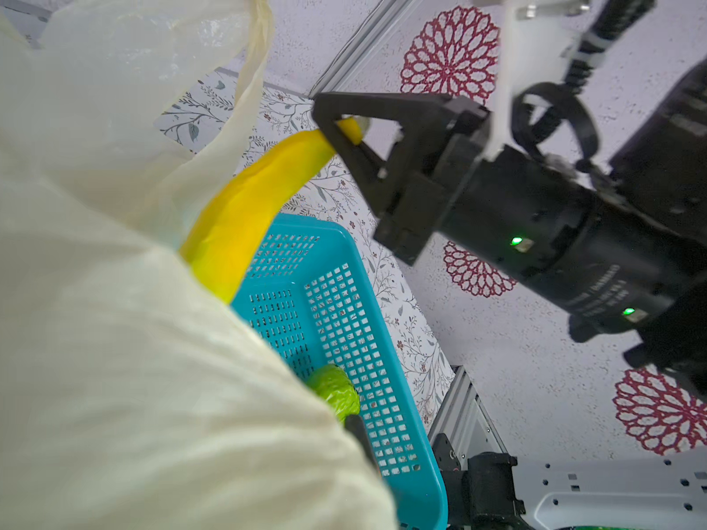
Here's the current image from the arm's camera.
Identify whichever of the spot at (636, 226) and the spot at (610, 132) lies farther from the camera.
The spot at (610, 132).
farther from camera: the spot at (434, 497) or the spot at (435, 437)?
The spot at (435, 437).
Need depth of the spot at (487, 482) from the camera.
Around 15.8 inches.
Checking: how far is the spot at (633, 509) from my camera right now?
Around 11.9 inches.
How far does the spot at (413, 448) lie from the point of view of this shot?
Around 14.4 inches.
